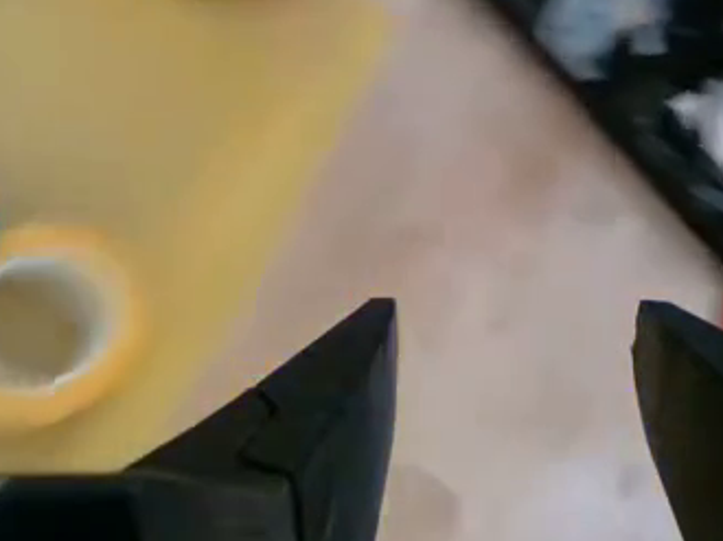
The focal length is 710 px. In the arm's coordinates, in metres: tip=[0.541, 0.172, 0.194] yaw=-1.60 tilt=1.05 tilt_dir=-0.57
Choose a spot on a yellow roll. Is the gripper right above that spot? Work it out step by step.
Yellow roll: pixel (9, 401)
Spot straight below the gripper: (105, 457)
Gap right in the image ≈ -0.037 m
Gap up in the image ≈ 0.008 m
Image right, in the arm's axes = (cos(yaw), sin(yaw)) = (cos(-1.60), sin(-1.60)) = (-0.029, -1.000)
Image up, in the arm's axes = (-sin(yaw), cos(yaw)) = (1.000, -0.029)
Move = gap right * image right + gap up * image up = -0.037 * (-0.029, -1.000) + 0.008 * (1.000, -0.029) = (0.009, 0.037) m
New position = tip + move = (0.541, 0.172) + (0.009, 0.037) = (0.550, 0.209) m
Length of the move = sqrt(0.009^2 + 0.037^2) = 0.038 m
Lined up (within 0.02 m)? 0.038 >= 0.02, so no
